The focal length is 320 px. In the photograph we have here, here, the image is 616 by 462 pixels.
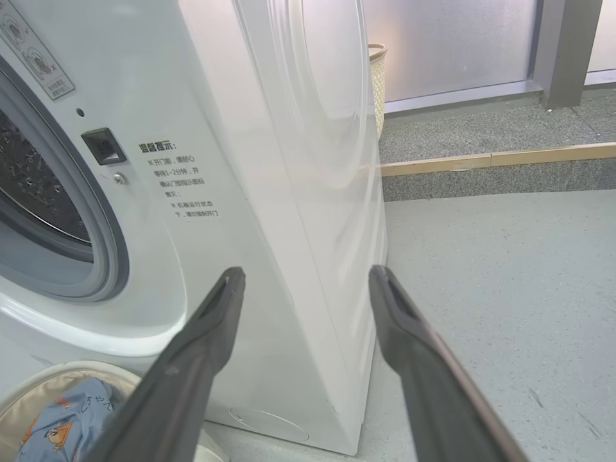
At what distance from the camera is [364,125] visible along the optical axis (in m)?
0.421

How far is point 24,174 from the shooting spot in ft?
1.341

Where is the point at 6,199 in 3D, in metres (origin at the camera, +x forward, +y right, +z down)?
(0.385, -0.385, -0.041)

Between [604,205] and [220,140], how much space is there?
0.801 m

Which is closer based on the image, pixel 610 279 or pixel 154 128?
pixel 154 128

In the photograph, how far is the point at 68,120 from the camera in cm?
17.5

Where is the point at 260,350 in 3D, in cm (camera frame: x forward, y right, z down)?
(25.1, -3.8, 9.6)

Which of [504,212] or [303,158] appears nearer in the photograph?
[303,158]

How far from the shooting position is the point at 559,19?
2.193ft

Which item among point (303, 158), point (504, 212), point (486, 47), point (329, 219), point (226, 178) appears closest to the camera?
point (226, 178)

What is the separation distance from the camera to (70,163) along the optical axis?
0.198 metres

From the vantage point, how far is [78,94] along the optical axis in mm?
161

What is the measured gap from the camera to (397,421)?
0.424 meters

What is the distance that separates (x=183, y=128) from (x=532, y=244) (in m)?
0.669

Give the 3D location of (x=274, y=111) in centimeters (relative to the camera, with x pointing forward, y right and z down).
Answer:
(17.7, -2.0, -6.7)

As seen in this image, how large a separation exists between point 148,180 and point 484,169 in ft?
2.341

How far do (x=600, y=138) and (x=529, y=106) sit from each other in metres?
0.206

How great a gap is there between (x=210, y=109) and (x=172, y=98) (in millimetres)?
16

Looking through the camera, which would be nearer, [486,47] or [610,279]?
[610,279]

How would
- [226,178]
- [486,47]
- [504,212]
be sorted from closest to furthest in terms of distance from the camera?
[226,178], [504,212], [486,47]

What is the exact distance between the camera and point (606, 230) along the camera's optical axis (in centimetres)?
57.9

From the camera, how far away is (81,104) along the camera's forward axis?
165 mm

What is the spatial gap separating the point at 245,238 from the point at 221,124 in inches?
2.44
